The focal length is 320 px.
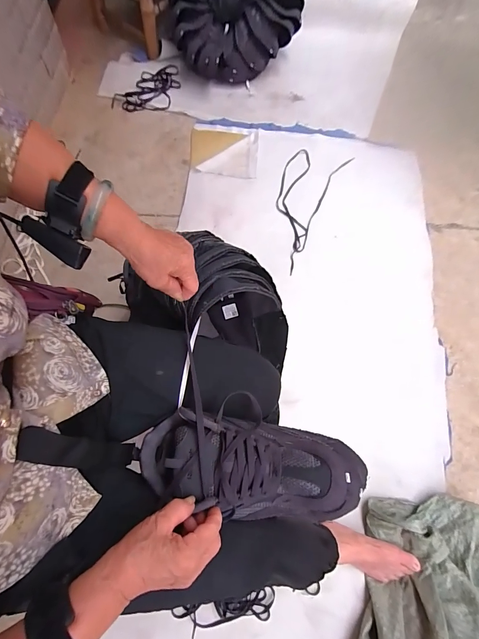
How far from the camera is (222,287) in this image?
0.54 meters

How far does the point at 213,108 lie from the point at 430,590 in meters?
1.53

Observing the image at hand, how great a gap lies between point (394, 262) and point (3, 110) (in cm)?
95.0

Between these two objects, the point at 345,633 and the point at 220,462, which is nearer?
the point at 220,462

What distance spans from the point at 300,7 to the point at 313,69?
22.2cm

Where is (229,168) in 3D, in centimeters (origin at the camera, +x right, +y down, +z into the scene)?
(-4.7, -47.6, 115.9)

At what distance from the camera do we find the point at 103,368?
14.64 inches

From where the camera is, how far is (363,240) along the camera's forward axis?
103.4cm

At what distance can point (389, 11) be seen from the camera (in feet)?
4.79

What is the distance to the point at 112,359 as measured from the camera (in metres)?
0.38

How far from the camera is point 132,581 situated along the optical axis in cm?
24.2

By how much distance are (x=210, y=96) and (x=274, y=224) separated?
0.62 meters

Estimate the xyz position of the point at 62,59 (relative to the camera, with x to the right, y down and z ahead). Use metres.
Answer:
(-0.641, -0.890, 1.233)

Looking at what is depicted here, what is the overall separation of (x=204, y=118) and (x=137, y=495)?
4.226ft

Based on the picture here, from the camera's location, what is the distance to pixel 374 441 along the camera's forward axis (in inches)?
30.91

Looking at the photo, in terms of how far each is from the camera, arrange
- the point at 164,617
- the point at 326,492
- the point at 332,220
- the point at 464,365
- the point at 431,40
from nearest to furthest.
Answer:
the point at 326,492, the point at 164,617, the point at 464,365, the point at 332,220, the point at 431,40

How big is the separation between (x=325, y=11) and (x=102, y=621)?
189.2cm

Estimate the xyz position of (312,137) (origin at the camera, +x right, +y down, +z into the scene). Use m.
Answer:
(0.228, -0.588, 1.231)

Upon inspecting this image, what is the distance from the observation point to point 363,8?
1465 mm

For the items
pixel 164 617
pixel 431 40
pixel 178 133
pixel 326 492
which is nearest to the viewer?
pixel 326 492

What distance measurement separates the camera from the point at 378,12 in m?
1.47

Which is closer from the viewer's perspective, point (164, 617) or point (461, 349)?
point (164, 617)

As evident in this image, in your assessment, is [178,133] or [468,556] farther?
[178,133]
